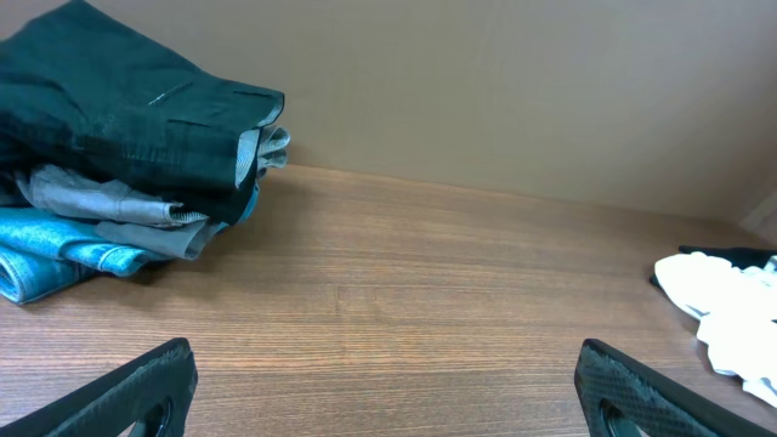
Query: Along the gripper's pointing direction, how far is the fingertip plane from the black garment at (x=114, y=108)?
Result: 22cm
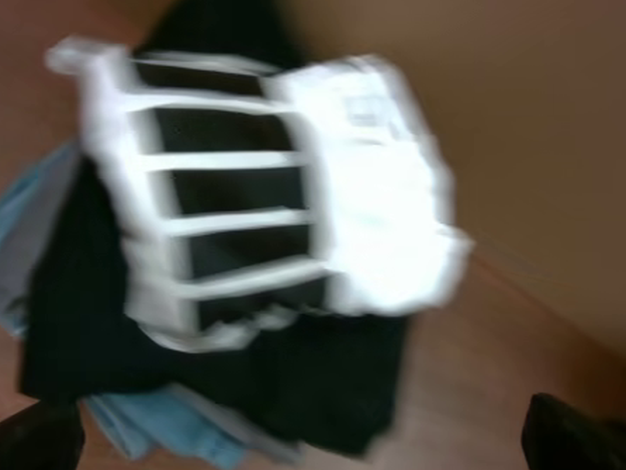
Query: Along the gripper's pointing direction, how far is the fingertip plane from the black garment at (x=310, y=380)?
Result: 14cm
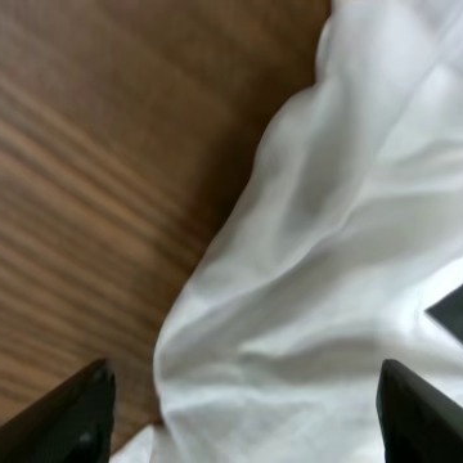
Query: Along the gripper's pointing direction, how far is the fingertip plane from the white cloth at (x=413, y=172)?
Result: 7cm
